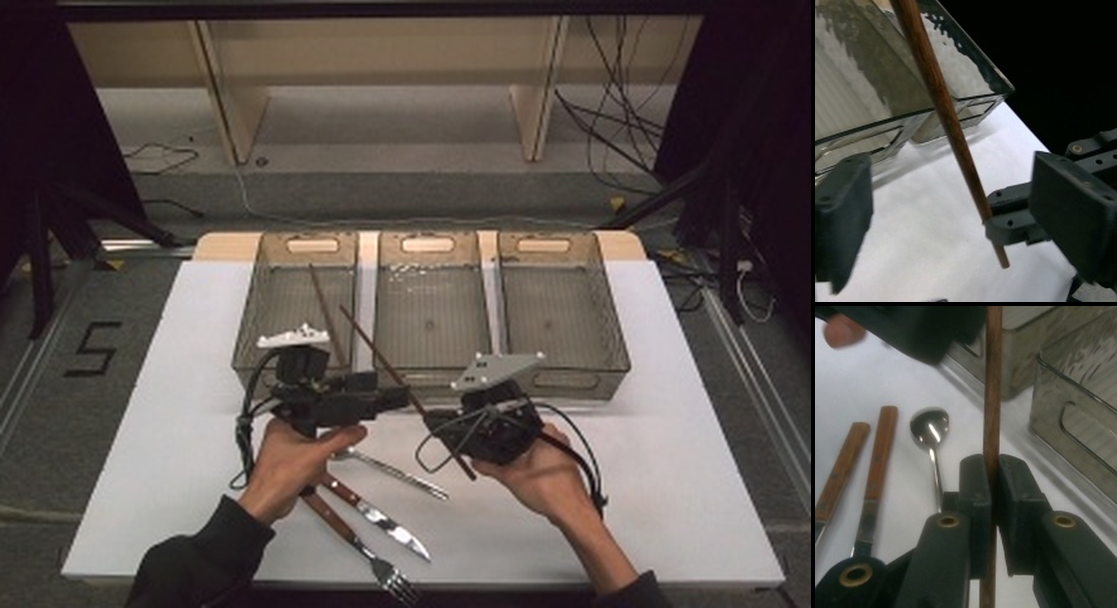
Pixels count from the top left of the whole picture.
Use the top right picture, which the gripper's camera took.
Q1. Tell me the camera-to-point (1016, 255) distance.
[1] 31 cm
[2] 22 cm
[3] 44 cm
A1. [1]

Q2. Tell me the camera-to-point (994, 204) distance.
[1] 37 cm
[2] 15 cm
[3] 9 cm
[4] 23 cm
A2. [2]

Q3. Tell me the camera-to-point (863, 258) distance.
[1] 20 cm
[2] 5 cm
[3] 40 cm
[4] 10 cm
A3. [1]

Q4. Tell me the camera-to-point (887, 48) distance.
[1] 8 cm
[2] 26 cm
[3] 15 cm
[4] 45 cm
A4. [2]

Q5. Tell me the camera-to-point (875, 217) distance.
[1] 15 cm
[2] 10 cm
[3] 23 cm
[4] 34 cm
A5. [3]

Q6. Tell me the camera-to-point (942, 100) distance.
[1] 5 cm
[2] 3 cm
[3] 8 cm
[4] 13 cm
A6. [3]

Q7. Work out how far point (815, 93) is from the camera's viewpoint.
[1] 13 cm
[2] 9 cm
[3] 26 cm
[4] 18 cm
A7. [3]

